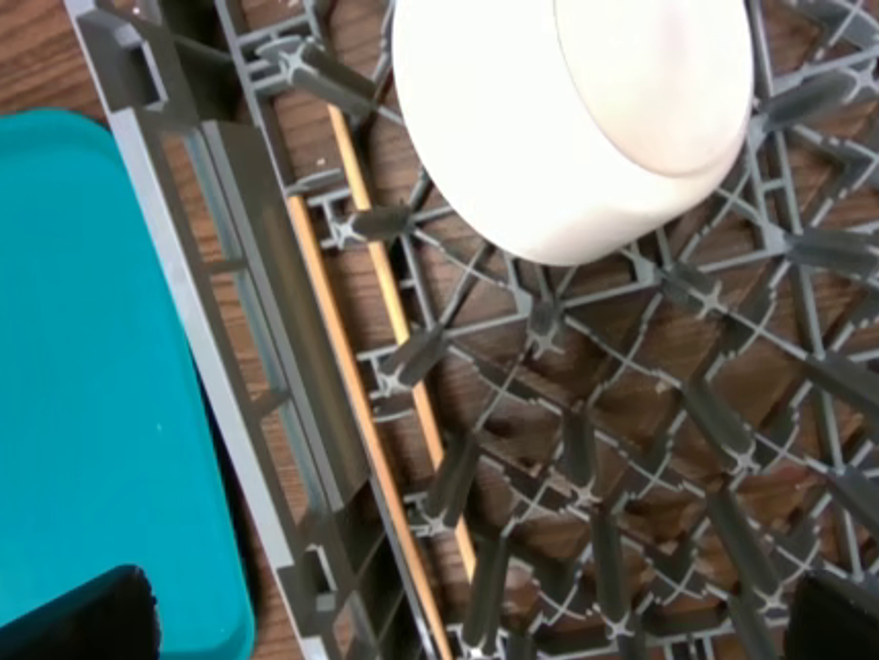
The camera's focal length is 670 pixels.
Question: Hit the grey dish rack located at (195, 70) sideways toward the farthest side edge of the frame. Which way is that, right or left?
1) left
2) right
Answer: 2)

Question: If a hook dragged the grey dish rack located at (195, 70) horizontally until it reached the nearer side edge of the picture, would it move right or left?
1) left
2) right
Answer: 1)

